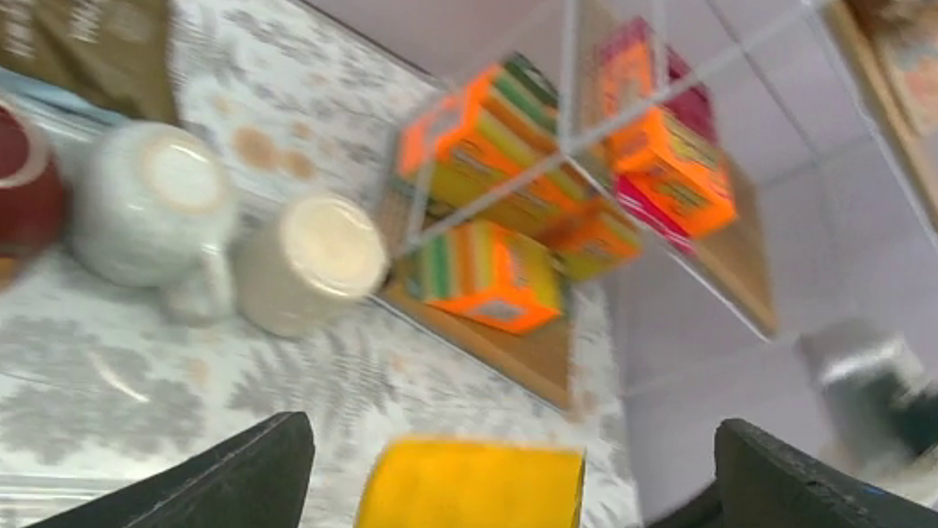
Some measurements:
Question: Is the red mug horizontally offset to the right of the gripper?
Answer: No

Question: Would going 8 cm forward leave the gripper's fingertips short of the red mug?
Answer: Yes

